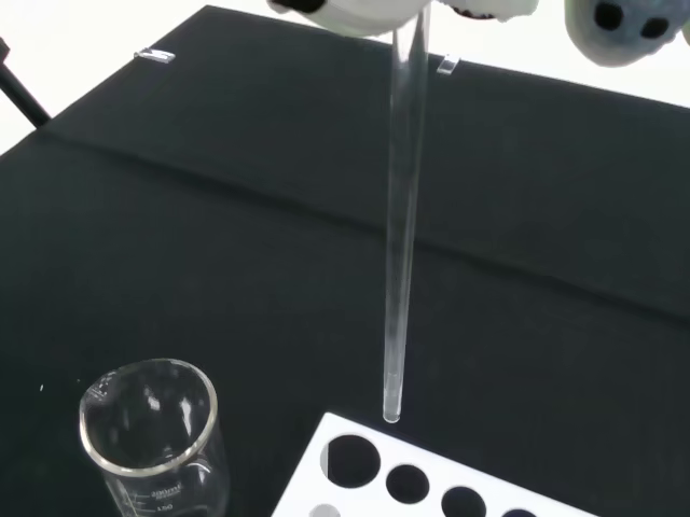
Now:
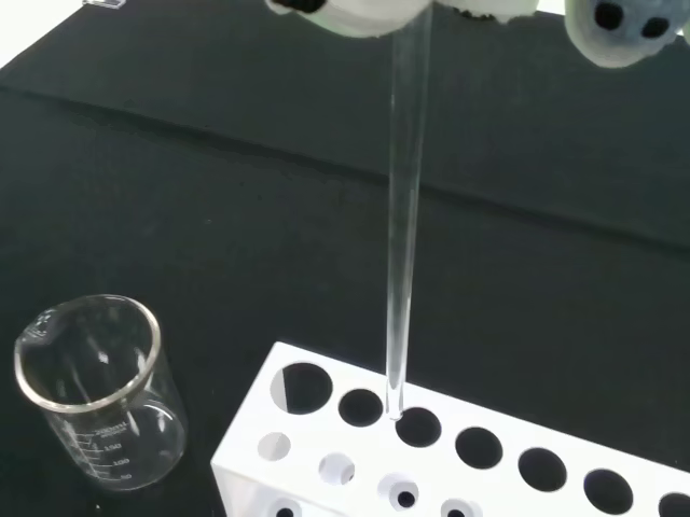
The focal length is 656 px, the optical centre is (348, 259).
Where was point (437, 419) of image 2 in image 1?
[482, 500]
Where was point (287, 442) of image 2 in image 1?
[336, 513]
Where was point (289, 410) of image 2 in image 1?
[339, 483]
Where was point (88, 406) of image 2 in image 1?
[147, 471]
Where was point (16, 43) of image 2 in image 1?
[68, 94]
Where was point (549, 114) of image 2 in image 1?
[580, 185]
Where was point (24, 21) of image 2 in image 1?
[76, 72]
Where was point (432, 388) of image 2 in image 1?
[468, 458]
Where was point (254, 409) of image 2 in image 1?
[305, 480]
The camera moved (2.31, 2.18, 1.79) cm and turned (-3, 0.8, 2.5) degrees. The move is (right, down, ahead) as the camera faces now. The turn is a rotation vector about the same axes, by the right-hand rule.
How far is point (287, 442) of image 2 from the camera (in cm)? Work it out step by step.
In image 1: (336, 513)
Lens distortion: small
Corrected for the turn = (336, 513) rotated by (3, -0.8, -2.5) degrees = (337, 475)
Parallax in x = 337 - 287 = 50 px
Pixels from centre = 337 - 348 = -11 px
Depth = (focal length · move right - pixels from centre · move ahead) / parallax = (656 · 2.31 - (-11) · 1.79) / 50 = (1515.36 - (-19.69)) / 50 = 1535.05 / 50 = 30.7 cm
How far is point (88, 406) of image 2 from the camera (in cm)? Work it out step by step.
In image 1: (147, 471)
Lens distortion: small
Corrected for the turn = (147, 471) rotated by (3, -0.8, -2.5) degrees = (149, 443)
Parallax in x = 149 - 88 = 61 px
Pixels from centre = 149 - 348 = -199 px
Depth = (focal length · move right - pixels from centre · move ahead) / parallax = (656 · 2.31 - (-199) · 1.79) / 61 = (1515.36 - (-356.21)) / 61 = 1871.57 / 61 = 30.7 cm
